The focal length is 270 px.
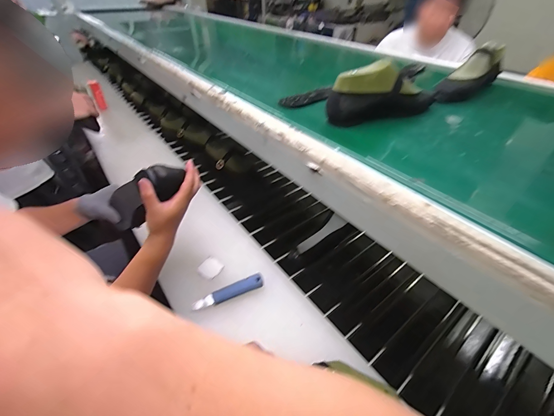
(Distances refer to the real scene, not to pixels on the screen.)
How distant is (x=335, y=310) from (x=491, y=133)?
48.7 cm

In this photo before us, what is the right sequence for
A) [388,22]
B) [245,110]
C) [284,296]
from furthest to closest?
[388,22] > [284,296] > [245,110]

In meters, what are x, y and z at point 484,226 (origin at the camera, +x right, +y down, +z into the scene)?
(0.246, 0.021, 0.315)

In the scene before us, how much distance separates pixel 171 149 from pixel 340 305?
995 mm

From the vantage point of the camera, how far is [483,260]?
11.23 inches

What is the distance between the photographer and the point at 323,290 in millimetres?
674

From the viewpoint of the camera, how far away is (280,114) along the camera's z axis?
0.580 metres

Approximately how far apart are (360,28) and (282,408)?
2503 mm

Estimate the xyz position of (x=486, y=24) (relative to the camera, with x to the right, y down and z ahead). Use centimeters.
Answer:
(142.0, -124.1, 177.0)

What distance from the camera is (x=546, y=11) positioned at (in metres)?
1.547

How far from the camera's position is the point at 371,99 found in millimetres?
517

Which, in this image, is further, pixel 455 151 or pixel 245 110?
pixel 245 110

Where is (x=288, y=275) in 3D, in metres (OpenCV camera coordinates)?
(0.031, 0.175, 0.706)

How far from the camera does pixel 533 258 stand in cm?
27.5

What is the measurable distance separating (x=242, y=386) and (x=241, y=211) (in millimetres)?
812

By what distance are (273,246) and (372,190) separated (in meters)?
0.458

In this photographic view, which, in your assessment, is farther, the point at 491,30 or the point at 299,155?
the point at 491,30

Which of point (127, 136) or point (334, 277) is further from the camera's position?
point (127, 136)

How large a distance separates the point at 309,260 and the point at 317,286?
71mm

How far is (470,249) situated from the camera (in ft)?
0.959

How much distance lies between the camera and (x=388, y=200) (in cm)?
35.3

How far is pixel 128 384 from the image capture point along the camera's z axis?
0.082m

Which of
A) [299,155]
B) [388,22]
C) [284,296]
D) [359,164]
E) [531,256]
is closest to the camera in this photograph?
[531,256]
